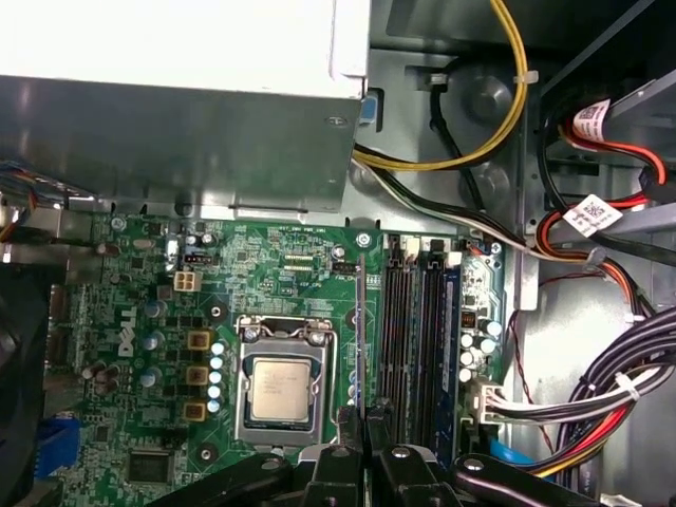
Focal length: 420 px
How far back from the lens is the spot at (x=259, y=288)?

That's 22.5 centimeters.

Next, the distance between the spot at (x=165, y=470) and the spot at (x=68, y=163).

Looks like 16.0 centimeters.

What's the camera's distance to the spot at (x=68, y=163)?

Approximately 15.7 centimeters.

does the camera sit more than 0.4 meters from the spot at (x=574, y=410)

no

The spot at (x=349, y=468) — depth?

It's roughly 9.8 centimeters from the lens.

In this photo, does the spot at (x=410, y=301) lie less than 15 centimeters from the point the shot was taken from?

no

